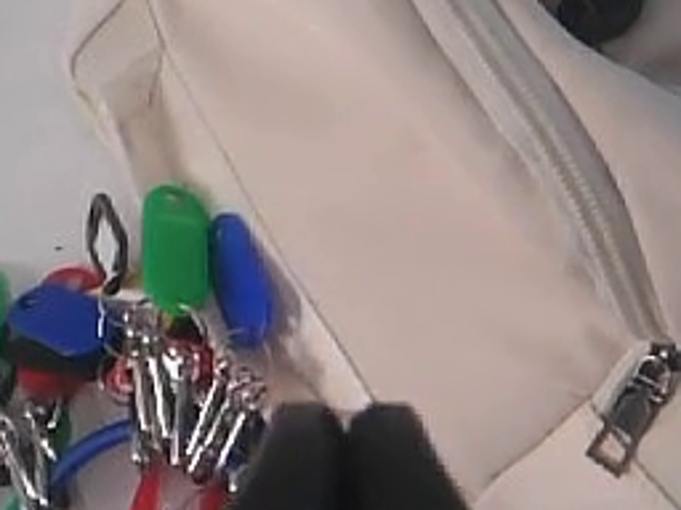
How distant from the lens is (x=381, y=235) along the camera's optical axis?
38.3cm

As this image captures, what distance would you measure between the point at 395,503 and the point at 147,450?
0.318m

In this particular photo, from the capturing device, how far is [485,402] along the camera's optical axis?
0.368m

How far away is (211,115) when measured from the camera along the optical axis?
424 millimetres

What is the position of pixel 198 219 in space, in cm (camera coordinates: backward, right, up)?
(-40.8, -4.4, 1.1)

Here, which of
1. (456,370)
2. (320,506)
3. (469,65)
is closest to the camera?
(320,506)

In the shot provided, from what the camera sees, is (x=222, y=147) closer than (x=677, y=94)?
No

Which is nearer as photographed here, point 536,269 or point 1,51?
point 536,269

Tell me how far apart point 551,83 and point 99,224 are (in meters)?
0.230

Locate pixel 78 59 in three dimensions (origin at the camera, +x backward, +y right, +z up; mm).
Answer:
(-461, -93, 70)

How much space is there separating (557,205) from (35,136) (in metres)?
0.261

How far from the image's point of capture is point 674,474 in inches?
13.42

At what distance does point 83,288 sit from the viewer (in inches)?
17.35

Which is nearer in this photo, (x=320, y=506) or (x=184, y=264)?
(x=320, y=506)

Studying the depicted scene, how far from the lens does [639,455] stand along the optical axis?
0.346 m

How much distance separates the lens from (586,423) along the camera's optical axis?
354 millimetres

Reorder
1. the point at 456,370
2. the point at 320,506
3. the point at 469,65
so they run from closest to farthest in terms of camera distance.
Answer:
the point at 320,506
the point at 469,65
the point at 456,370

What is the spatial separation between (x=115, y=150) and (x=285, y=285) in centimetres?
8.0

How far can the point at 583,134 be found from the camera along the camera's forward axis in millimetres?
266

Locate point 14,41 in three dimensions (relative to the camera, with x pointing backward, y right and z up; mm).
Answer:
(-490, -123, 81)

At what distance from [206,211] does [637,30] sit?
0.571 ft

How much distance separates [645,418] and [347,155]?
0.114m

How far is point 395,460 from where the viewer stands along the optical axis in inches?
4.12
